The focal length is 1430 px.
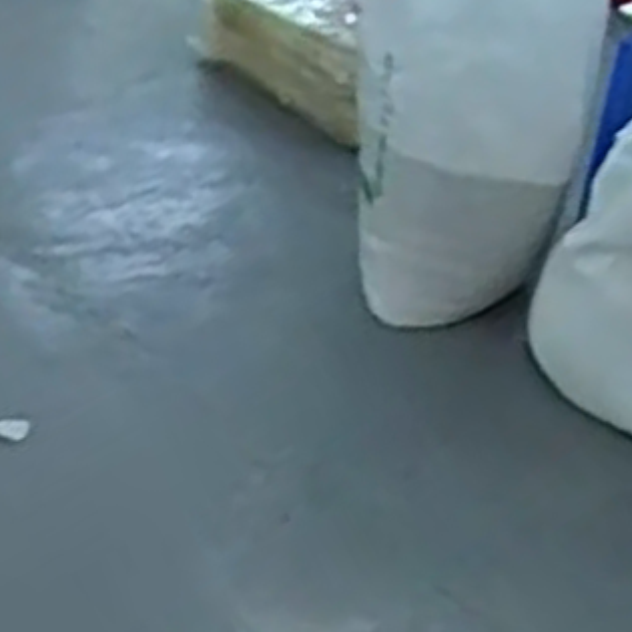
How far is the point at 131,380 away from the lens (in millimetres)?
1822

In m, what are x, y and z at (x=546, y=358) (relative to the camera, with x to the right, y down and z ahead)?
(0.310, 0.057, 1.939)

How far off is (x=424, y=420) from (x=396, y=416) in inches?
1.50

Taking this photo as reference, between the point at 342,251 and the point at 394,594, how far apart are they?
0.656m

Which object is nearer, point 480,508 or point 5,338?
point 480,508

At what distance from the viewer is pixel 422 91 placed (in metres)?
1.854

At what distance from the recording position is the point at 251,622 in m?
1.654

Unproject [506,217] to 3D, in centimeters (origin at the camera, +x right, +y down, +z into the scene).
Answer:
(25.4, -13.0, 193.0)

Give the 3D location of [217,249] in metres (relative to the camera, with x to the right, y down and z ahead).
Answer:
(-0.147, -0.099, 2.147)

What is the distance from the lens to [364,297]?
2.063m

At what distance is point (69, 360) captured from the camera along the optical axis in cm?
189.7

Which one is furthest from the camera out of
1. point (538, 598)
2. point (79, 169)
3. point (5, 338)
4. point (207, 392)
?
point (79, 169)

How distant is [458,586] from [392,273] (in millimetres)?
554

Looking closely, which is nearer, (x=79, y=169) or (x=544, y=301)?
(x=544, y=301)

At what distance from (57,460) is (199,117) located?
39.31 inches

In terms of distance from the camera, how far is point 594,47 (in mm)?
1818

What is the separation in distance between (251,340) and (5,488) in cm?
36.8

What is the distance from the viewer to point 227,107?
2605 millimetres

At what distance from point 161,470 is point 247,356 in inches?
8.05

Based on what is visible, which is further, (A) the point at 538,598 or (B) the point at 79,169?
(B) the point at 79,169

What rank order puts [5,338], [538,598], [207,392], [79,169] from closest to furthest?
[538,598] → [207,392] → [5,338] → [79,169]

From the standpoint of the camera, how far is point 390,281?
79.20 inches

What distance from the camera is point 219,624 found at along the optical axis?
5.406ft
